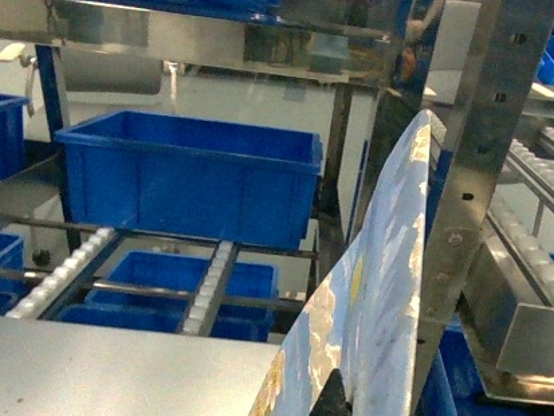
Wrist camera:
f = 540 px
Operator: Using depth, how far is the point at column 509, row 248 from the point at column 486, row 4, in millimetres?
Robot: ~302 mm
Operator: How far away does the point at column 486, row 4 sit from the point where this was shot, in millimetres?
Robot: ~437 mm
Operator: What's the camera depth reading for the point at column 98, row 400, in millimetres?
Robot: ~519 mm
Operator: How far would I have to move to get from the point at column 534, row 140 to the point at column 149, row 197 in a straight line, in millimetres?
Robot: ~865 mm
